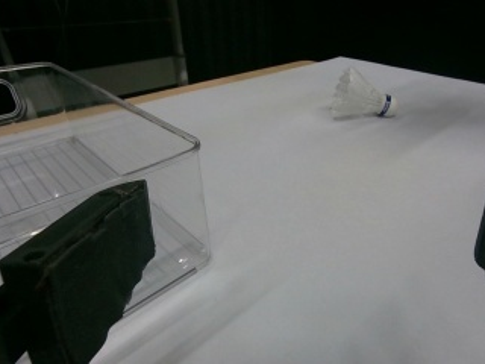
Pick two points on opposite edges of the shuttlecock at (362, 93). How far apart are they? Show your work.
True span ≈ 4.7 cm
Edges: (362, 76), (364, 115)
Apparent span = √((364 − 362)² + (115 − 76)²) = 39 px
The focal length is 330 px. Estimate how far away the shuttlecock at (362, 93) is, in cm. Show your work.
Distance from the camera = focal length × true span / apparent span = 330 × 4.7 / 39 = 39.8 cm
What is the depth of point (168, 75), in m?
1.832
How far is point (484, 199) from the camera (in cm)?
26.6
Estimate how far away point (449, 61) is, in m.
0.686
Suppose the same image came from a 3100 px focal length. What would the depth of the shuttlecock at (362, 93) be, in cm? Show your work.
Distance from the camera = focal length × true span / apparent span = 3100 × 4.7 / 39 = 373.6 cm
